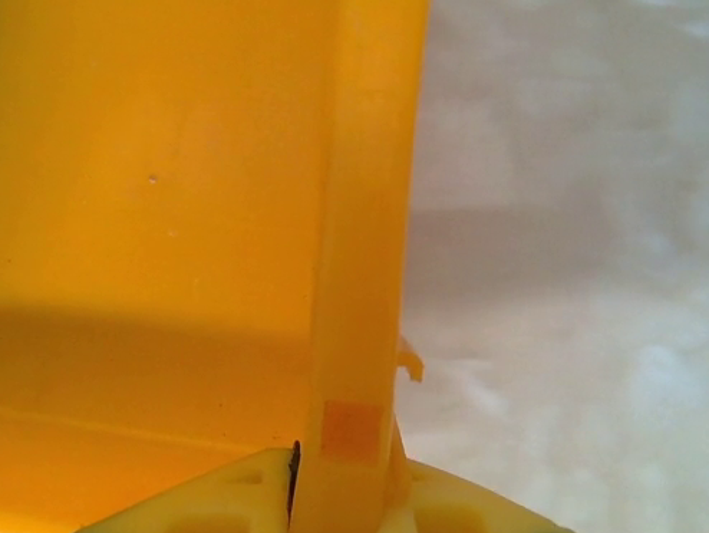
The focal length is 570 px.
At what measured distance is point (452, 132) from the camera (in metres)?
0.16

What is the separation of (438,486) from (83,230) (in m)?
0.12

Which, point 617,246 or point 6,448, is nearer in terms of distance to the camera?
point 6,448

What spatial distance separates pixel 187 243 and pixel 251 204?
0.02 meters

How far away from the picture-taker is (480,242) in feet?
0.52

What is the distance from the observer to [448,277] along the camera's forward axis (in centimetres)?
15.8

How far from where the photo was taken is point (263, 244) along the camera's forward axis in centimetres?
15.2

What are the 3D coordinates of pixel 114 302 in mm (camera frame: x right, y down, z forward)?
(-66, 10, 151)

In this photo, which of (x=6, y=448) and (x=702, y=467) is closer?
(x=6, y=448)

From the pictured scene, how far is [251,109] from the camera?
0.15m

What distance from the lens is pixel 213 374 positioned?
15.1 centimetres

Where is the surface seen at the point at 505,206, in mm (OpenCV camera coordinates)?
(42, -17, 159)

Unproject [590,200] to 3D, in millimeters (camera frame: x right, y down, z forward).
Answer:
(65, -18, 160)

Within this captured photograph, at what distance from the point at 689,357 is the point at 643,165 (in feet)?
0.18

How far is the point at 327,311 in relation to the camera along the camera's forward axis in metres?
0.06

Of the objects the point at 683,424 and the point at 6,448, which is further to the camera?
the point at 683,424

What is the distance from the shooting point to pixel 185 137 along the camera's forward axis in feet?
0.50

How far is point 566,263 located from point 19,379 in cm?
15.4

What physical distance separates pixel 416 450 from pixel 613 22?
0.13 m

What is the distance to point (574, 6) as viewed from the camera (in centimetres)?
16.2

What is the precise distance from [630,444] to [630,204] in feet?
0.22
